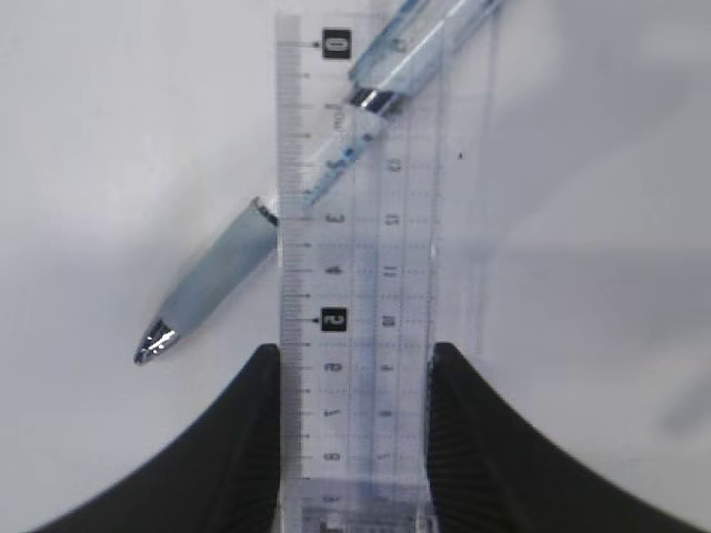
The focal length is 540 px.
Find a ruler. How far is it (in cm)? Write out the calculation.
Location: (357, 258)
Endpoints: (282, 273), (433, 273)
Size in pixels = 433 − 282 = 151 px
Physical size ≈ 3.1 cm
Distance = focal length × physical size ÷ size in pixels = 540 × 3.1 ÷ 151 = 11.1 cm
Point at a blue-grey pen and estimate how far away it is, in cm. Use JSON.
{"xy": [389, 82], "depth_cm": 10.4}
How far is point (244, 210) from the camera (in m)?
0.130
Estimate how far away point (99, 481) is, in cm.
16.0
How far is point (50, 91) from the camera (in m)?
0.131
